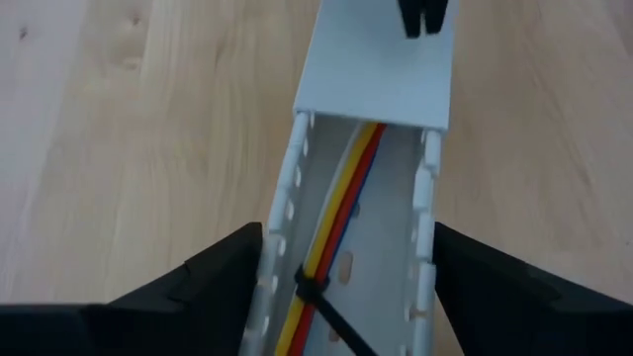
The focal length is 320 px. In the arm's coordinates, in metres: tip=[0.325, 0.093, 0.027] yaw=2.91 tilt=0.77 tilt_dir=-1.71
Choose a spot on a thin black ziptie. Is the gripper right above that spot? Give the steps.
Thin black ziptie: at (312, 288)
Where the gripper would land: (349, 250)
Gap right in the picture: about -0.014 m
Gap up in the picture: about -0.016 m
Picture right, in the arm's axes = (cos(yaw), sin(yaw)) = (cos(2.91), sin(2.91)) = (-0.973, 0.230)
Picture up, in the arm's axes = (-sin(yaw), cos(yaw)) = (-0.230, -0.973)
Move = gap right * picture right + gap up * picture up = -0.014 * (-0.973, 0.230) + (-0.016) * (-0.230, -0.973) = (0.017, 0.012) m
New position = tip + move = (0.325, 0.093) + (0.017, 0.012) = (0.342, 0.105) m
Distance to move = sqrt(0.017^2 + 0.012^2) = 0.021 m
Lined up (within 0.02 m)? 0.021 >= 0.02, so no
